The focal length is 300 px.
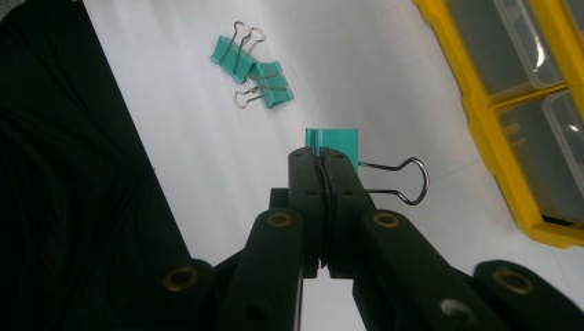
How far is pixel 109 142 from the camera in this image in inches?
15.57

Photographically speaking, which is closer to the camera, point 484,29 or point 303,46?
point 484,29

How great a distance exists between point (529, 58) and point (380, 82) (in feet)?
0.412

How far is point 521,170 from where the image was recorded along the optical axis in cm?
28.0

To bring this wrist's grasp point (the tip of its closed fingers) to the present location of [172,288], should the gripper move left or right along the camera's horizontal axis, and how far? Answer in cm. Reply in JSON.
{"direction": "left", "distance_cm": 3.1}

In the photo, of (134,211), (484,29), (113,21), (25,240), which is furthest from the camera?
(134,211)

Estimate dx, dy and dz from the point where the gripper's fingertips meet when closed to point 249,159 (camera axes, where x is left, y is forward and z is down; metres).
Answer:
(0.051, 0.195, -0.013)

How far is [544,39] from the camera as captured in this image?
0.653 feet

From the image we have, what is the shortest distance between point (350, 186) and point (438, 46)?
0.291 m

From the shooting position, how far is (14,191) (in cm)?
33.6

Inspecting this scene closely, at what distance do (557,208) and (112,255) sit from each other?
1.597 ft

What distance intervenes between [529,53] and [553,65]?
0.016 meters

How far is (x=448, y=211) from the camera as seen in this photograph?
30.9 centimetres

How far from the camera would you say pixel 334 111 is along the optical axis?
0.309 meters

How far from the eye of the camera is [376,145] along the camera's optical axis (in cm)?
30.9

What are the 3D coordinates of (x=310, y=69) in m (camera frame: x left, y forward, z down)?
(-0.020, 0.309, -0.099)

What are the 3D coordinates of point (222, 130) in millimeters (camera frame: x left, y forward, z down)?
(71, 307, -36)

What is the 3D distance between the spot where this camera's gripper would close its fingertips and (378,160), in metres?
0.213

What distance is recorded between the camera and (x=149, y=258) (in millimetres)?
393

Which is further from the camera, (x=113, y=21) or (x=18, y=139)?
(x=18, y=139)

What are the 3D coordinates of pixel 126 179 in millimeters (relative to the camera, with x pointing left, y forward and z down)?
(224, 405, 20)

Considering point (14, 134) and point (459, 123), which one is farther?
point (14, 134)

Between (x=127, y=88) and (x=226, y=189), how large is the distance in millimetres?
145

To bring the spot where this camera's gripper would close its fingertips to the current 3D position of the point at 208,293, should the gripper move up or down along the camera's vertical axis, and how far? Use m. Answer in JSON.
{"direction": "down", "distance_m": 0.017}

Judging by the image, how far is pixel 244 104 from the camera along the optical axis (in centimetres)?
30.7

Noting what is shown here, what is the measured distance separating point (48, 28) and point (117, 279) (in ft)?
1.082

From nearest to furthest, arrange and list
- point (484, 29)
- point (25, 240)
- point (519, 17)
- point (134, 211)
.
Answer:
point (519, 17) → point (484, 29) → point (25, 240) → point (134, 211)
